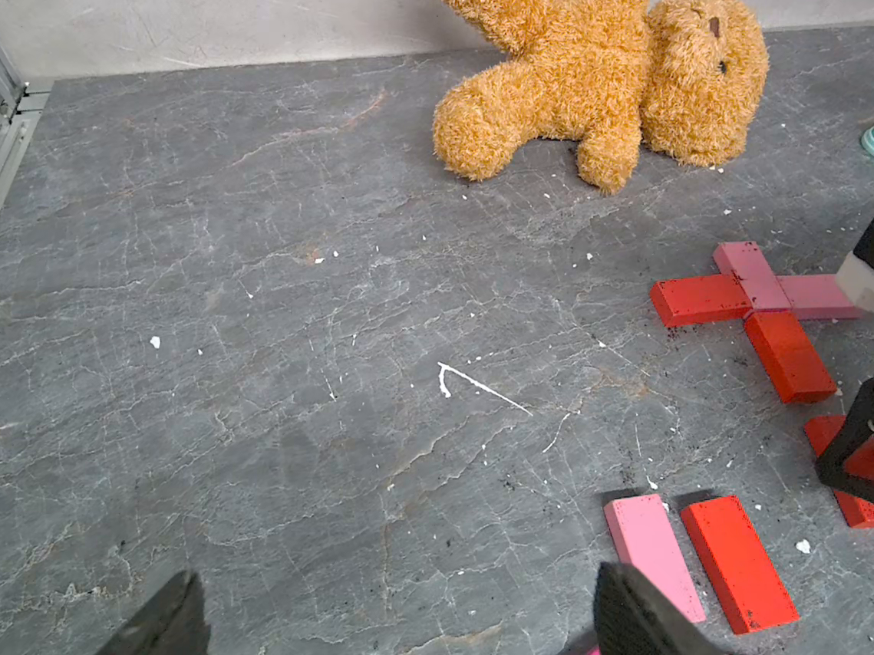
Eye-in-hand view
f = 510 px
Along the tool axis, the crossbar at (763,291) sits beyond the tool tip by 27.5 cm.
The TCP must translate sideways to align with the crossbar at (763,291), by 26.1 cm right.
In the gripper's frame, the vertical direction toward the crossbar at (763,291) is down.
